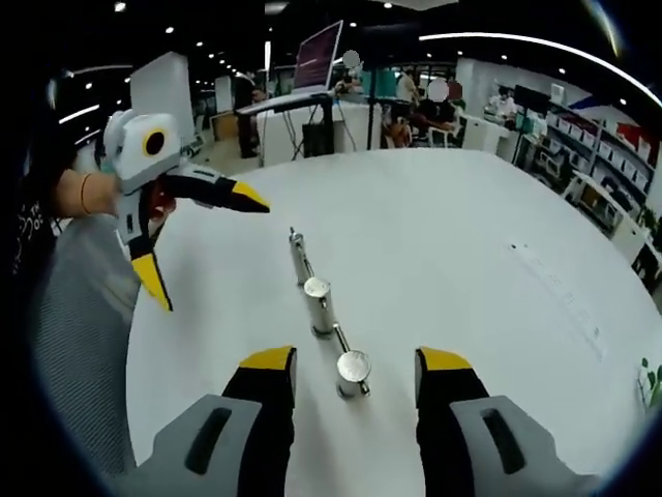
- the point at <463, 146> distance from lens: 2.9 m
- the point at <299, 139> depth: 1.8 m
- camera depth of the point at <493, 121>: 3.1 m
